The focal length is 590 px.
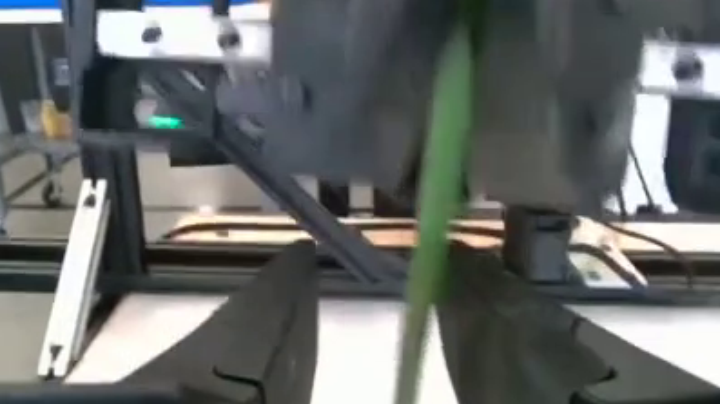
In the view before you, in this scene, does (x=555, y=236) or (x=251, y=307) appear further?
(x=555, y=236)

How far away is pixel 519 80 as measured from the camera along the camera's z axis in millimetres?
103

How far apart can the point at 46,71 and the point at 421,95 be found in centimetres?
287.2

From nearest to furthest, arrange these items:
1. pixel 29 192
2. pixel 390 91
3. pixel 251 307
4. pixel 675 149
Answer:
pixel 251 307, pixel 390 91, pixel 675 149, pixel 29 192

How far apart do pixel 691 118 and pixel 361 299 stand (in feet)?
1.274

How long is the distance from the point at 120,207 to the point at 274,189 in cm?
12.7

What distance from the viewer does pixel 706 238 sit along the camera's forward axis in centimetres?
62.1

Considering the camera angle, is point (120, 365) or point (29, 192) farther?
point (29, 192)

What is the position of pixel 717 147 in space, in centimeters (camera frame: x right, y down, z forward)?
(8.3, -1.3, 14.1)

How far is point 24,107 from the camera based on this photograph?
8.373ft

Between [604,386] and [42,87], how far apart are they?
294.0 cm

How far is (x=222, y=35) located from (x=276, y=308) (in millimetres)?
100

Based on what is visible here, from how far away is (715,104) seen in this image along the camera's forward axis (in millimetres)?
139

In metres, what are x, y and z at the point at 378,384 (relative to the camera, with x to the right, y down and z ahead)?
(0.011, 0.124, 0.405)

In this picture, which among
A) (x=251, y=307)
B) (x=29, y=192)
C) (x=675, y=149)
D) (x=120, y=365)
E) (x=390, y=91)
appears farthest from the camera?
(x=29, y=192)

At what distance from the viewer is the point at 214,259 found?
53.7 centimetres

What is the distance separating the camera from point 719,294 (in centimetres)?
51.3

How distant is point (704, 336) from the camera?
0.472m

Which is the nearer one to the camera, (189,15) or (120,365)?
(189,15)

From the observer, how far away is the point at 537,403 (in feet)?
0.245

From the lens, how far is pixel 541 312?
0.078 meters

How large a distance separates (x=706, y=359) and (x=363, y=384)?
25.1cm

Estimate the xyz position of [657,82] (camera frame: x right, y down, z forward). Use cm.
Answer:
(6.8, -2.8, 13.7)
